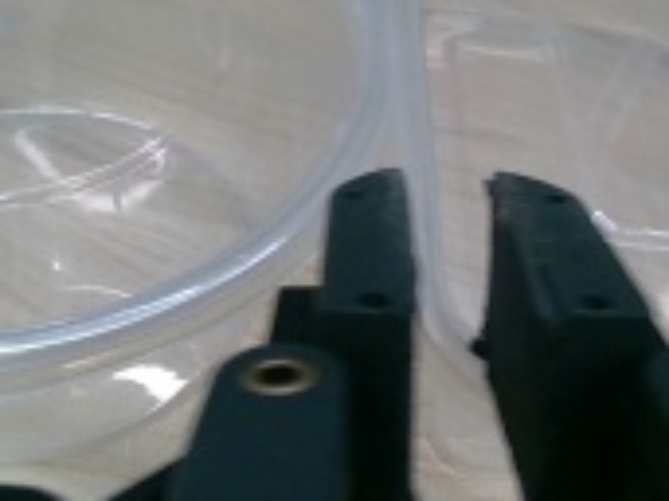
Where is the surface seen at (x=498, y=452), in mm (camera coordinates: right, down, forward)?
(33, 40, 169)

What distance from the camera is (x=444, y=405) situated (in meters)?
0.173

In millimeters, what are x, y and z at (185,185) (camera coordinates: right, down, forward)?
(-34, -15, 196)

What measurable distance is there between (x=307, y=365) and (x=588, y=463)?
0.028 m

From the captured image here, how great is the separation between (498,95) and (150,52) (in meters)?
0.093

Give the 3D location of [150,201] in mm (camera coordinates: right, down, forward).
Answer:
(-41, -11, 192)

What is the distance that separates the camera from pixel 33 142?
0.198m

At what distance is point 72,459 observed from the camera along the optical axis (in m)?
0.153

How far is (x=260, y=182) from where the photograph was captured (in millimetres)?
200

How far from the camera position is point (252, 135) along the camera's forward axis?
20.8 centimetres

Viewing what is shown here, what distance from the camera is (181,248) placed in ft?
0.612

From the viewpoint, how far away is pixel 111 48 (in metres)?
0.218

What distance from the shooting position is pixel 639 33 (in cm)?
25.5

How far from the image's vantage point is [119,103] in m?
0.209
